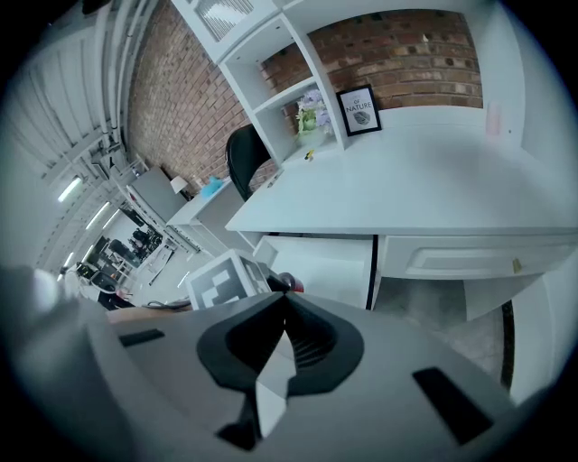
**How much distance separates the camera from point (194, 225), in cm? Return JSON.**
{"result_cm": 99.1}

**What is the depth value of point (357, 295), in cm? Return JSON.**
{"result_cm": 28.0}

**Let me know the depth of point (191, 184). Measure in cm. Return JSON.**
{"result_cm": 165.9}

**Is point (252, 183) at a shallower depth than point (366, 265)? Return JSON.**
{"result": false}

**Tell me which of point (291, 154) and point (205, 184) sits nearer to the lens. Return JSON.**
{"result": "point (291, 154)"}

**Determine the distance from point (366, 265) to point (252, 183). Measure in cm. Return JSON.**
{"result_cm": 113.5}

